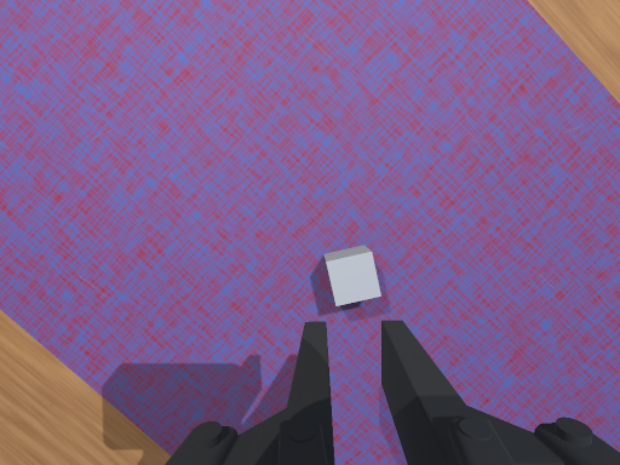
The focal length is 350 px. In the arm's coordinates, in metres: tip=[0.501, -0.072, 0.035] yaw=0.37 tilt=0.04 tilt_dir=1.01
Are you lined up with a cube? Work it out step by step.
Cube: at (352, 275)
Spot straight below the gripper: (334, 290)
Gap right in the image ≈ 0.010 m
Gap up in the image ≈ 0.008 m
Image right, in the arm's axes = (cos(yaw), sin(yaw)) = (cos(0.37), sin(0.37)) = (0.932, 0.362)
Image up, in the arm's axes = (-sin(yaw), cos(yaw)) = (-0.362, 0.932)
Move = gap right × image right + gap up × image up = 0.010 × (0.932, 0.362) + 0.008 × (-0.362, 0.932) = (0.006, 0.011) m
New position = tip + move = (0.501, -0.072) + (0.006, 0.011) = (0.507, -0.061) m
Distance to move = √(0.006² + 0.011²) = 0.013 m
Lined up (within 0.02 m)? 0.013 < 0.02, so yes
